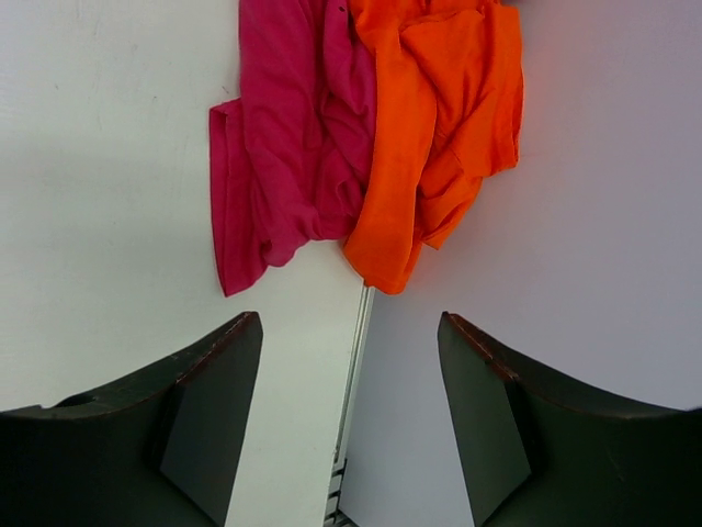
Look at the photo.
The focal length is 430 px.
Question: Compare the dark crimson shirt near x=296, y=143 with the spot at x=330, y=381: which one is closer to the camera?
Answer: the dark crimson shirt near x=296, y=143

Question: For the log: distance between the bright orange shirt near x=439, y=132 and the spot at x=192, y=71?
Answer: 20.5 cm

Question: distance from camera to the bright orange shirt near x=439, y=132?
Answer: 37.8 cm

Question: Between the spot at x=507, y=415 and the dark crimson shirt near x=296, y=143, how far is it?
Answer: 30.1 cm

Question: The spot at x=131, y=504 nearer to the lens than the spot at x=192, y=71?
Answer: yes

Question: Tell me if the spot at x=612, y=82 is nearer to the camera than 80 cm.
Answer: yes

